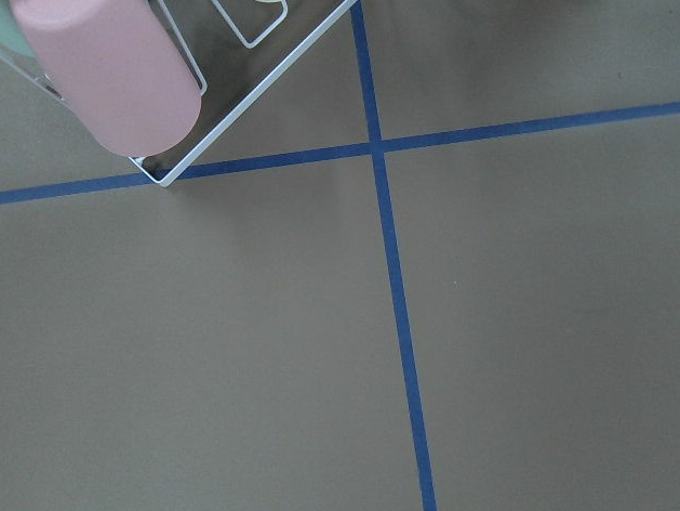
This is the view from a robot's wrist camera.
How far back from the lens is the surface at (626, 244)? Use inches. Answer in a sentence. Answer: The camera is separated from the surface at (626, 244) by 15.7 inches.
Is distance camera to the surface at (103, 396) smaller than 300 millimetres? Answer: no
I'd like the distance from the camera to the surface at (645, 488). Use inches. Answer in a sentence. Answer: Looking through the camera, the surface at (645, 488) is about 15.2 inches away.
